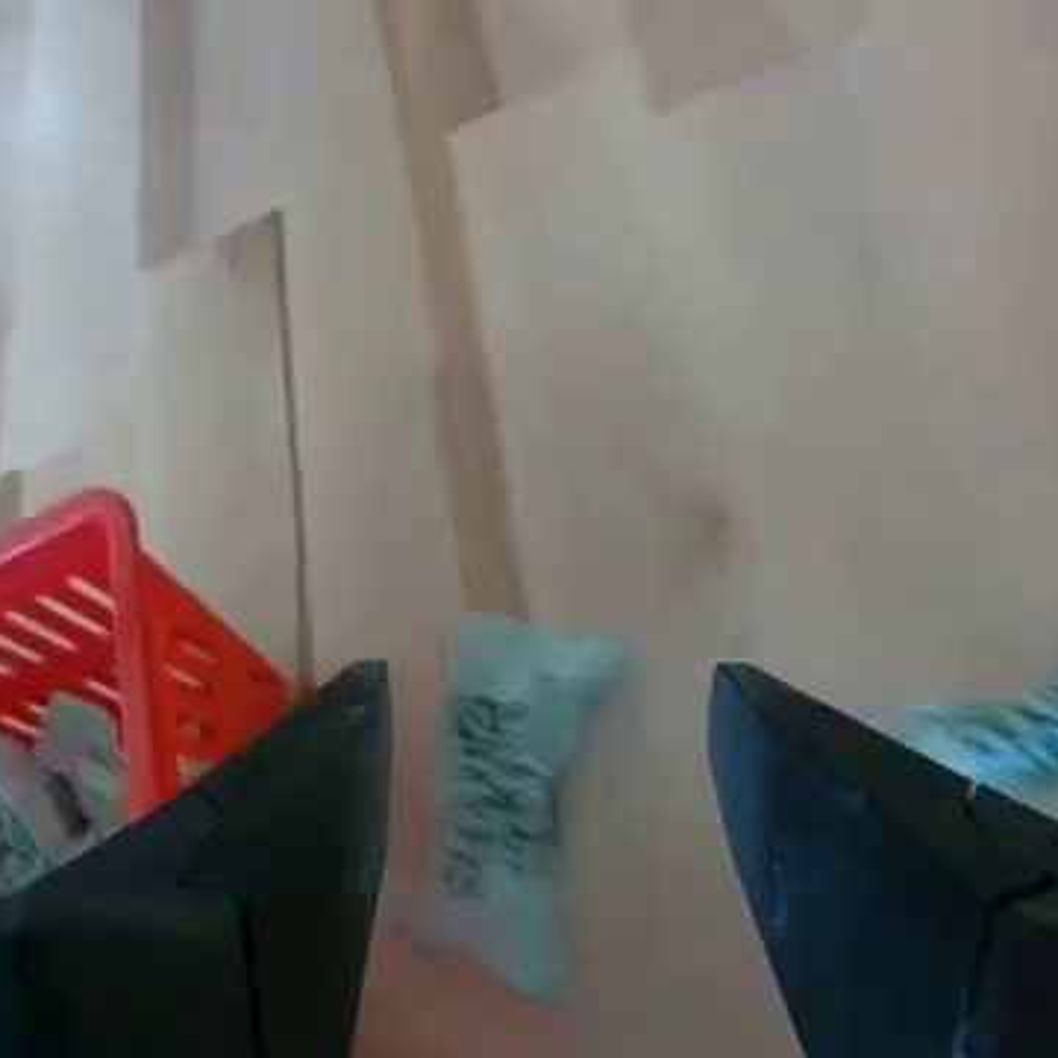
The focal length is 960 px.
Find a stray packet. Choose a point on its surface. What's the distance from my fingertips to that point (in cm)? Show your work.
Where the fingertips would meet: pixel (554, 706), depth ≈ 11.0 cm
Stray packet: pixel (533, 677), depth ≈ 15.3 cm
Ahead = object depth - fingertip depth = 15.3 - 11.0 = 4.3 cm
Right of the fingertips ≈ 0.1 cm
Down from the fingertips ≈ 0.3 cm
Total distance = √(ahead² + right² + down²) = √(4.3² + 0.1² + 0.3²) = 4.3 cm
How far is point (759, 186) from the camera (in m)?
0.18
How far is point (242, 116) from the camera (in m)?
0.24
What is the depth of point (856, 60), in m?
0.18
